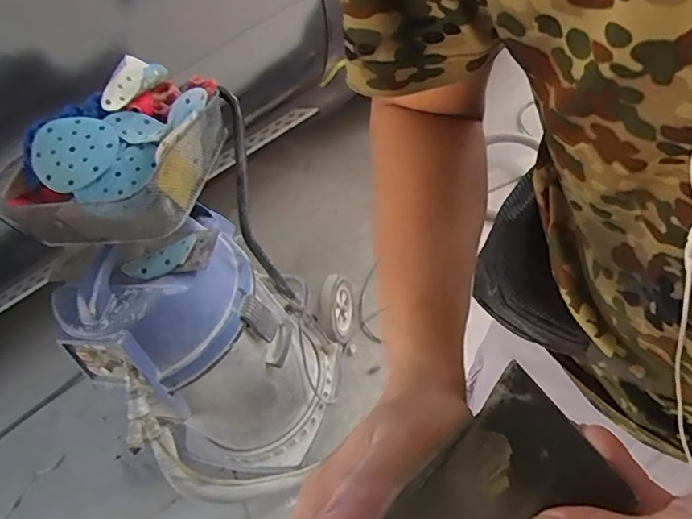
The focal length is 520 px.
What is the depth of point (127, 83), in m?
0.969
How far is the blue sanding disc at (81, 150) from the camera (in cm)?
89.8
